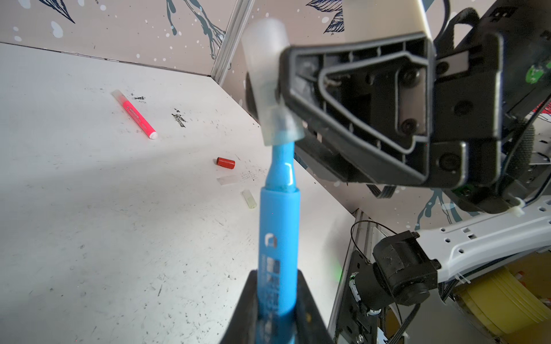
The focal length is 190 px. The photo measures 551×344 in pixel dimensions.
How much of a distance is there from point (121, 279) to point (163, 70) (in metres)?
0.556

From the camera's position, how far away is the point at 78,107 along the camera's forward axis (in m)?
0.334

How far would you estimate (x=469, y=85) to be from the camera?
87 mm

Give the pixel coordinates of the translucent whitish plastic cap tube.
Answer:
[260,44]

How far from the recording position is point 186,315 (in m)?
0.222

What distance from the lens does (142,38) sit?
0.535 metres

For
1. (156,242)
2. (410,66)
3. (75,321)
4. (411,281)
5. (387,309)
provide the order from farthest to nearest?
(387,309) → (411,281) → (156,242) → (75,321) → (410,66)

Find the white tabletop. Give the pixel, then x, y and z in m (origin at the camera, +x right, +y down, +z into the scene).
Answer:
[104,238], at (-0.201, 0.078, 0.230)

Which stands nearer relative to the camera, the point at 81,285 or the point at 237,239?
the point at 81,285

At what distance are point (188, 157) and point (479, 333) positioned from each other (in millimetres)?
846

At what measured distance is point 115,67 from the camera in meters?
0.467

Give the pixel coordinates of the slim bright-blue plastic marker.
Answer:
(278, 238)

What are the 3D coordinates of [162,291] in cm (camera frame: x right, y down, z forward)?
(-13.0, 13.4, 22.5)

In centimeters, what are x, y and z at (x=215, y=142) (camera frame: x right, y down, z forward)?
(-14.4, -5.8, 47.9)

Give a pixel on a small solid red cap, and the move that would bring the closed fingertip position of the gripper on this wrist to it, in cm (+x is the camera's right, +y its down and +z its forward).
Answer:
(225, 162), offset (-10.6, -6.1, 33.4)

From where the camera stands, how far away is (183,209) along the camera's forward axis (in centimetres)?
31.1

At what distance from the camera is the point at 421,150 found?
3.45 inches

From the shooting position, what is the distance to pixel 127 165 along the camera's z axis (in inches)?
12.21

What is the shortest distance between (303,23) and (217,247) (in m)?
0.634

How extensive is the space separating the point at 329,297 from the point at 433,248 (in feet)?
0.604

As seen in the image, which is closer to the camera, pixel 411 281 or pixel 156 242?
pixel 156 242
